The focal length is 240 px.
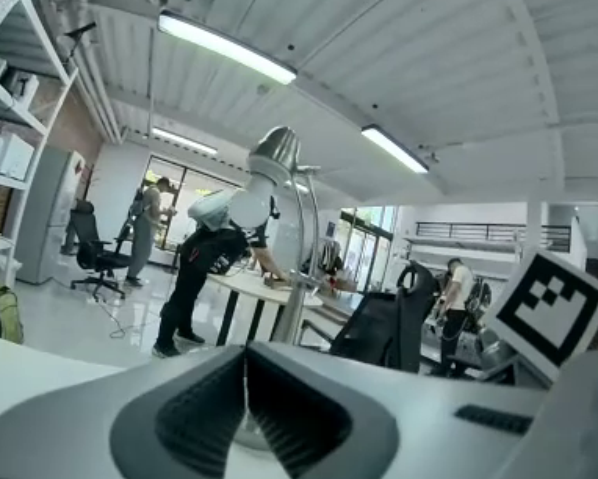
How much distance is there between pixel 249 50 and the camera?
153.5 centimetres

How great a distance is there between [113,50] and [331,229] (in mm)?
4640

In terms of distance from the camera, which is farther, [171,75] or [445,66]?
[171,75]

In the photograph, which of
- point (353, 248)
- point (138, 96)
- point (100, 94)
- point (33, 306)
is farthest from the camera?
point (353, 248)

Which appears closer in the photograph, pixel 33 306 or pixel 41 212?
pixel 33 306

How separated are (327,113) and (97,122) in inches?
152.29

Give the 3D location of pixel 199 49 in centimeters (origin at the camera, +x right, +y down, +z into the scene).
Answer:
(-97.7, -207.0, 195.0)

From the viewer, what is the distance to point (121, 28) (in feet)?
5.01

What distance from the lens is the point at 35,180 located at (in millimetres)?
1421

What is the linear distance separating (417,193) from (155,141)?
512.9cm

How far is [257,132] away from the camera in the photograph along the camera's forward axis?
3.76m

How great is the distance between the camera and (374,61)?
191.3 cm

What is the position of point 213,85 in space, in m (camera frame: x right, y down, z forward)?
(-1.036, -2.027, 2.582)

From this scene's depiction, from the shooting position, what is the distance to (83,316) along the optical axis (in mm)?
1529

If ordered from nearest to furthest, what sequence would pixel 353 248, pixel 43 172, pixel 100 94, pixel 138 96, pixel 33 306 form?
1. pixel 33 306
2. pixel 43 172
3. pixel 100 94
4. pixel 138 96
5. pixel 353 248

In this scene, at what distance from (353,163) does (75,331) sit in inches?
175.17

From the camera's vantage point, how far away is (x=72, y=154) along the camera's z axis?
65.31 inches

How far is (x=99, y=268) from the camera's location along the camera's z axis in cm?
204.6

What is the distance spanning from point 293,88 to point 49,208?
287.2 cm

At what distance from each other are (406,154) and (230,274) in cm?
248.6

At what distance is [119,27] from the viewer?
150.0 centimetres

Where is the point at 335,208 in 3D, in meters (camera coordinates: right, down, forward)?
(0.750, -0.612, 4.821)

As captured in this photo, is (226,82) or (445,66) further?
(226,82)
